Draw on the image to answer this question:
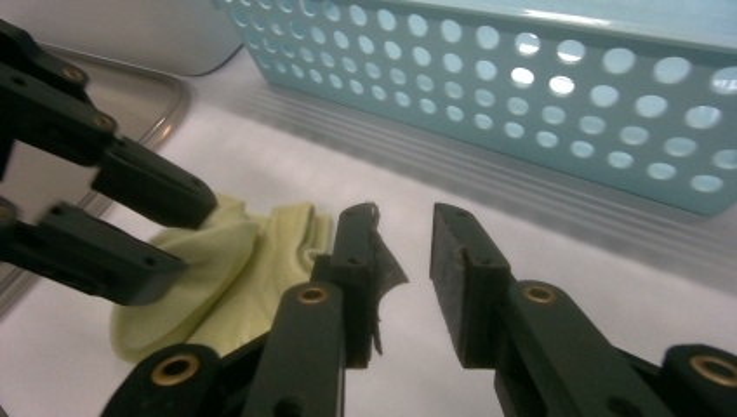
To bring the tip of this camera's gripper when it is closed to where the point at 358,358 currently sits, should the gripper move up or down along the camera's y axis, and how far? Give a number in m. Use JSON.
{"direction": "down", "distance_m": 0.021}

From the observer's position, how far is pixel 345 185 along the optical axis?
20.8 centimetres

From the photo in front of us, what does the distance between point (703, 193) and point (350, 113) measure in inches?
6.93

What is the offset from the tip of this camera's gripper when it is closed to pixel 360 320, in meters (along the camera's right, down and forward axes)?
(-0.010, 0.013, -0.041)

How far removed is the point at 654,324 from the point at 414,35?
0.149 m

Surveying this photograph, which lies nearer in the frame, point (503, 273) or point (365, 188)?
point (503, 273)

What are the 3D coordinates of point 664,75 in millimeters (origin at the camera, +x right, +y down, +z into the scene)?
(95, -43, 120)

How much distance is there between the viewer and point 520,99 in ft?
0.520

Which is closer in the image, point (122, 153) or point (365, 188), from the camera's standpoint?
point (122, 153)

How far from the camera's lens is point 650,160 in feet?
0.487

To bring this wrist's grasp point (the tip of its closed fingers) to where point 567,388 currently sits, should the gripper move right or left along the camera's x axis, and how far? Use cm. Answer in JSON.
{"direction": "right", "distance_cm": 1.6}

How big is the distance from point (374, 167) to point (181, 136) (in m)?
0.143

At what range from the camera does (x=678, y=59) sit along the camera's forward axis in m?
0.114

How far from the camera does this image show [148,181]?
0.145 meters

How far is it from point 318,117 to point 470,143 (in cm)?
9.7

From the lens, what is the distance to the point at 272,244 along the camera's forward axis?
18.3 cm

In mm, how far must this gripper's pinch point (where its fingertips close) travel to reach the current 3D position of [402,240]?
71

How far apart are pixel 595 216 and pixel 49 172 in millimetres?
346

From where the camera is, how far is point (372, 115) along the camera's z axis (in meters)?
0.230

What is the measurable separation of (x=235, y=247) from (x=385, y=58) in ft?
0.372

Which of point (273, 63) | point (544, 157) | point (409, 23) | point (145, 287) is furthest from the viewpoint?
point (273, 63)

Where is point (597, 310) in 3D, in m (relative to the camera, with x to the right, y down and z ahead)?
(0.091, 0.040, 0.149)

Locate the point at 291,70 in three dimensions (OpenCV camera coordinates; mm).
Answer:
(-48, -88, 236)

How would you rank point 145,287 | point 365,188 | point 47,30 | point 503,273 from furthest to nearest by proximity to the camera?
point 47,30 → point 365,188 → point 145,287 → point 503,273

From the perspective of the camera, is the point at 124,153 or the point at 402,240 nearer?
the point at 124,153

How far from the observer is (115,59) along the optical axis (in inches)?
12.78

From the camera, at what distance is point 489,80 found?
0.159 metres
